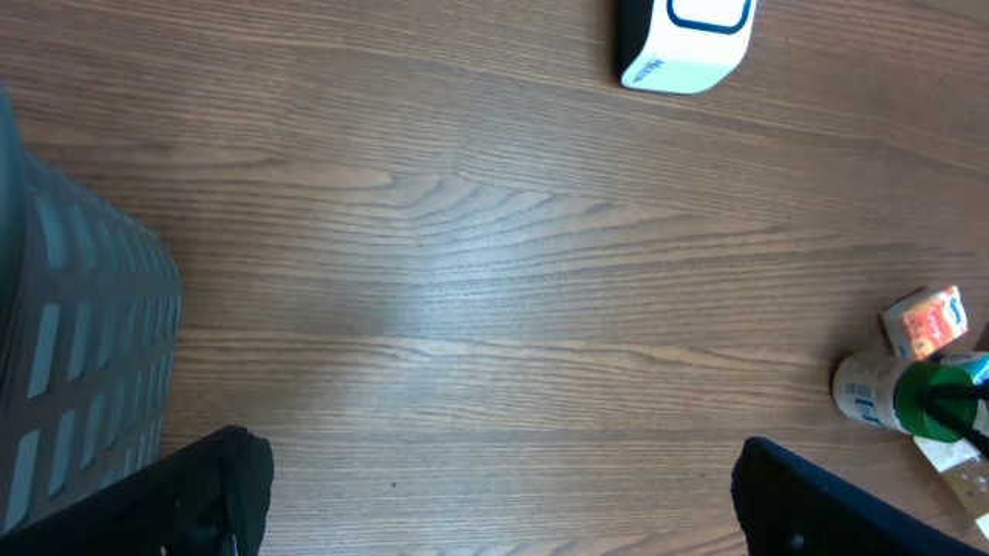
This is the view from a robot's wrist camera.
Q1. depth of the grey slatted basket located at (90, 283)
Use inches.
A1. 6.9 in.

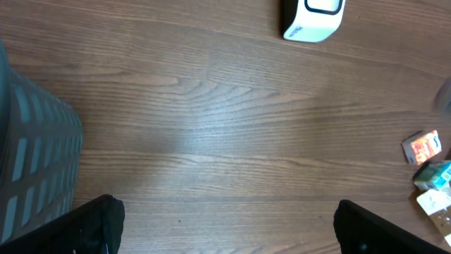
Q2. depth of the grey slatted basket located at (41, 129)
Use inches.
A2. 6.9 in.

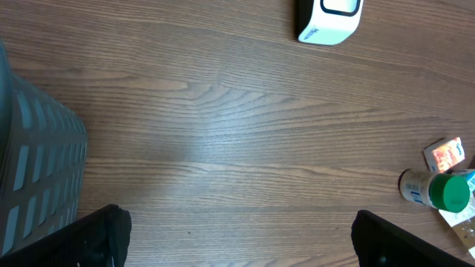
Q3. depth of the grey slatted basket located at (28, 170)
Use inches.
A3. 5.9 in.

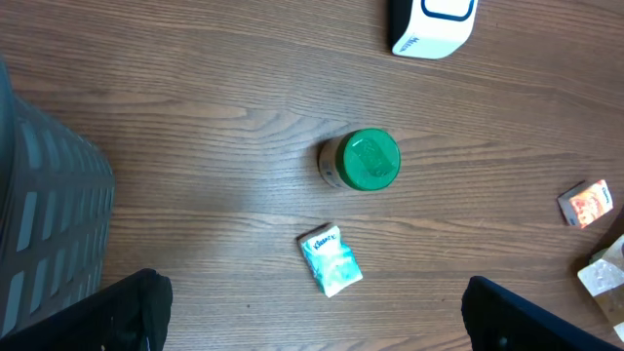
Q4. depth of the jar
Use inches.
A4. 12.6 in.

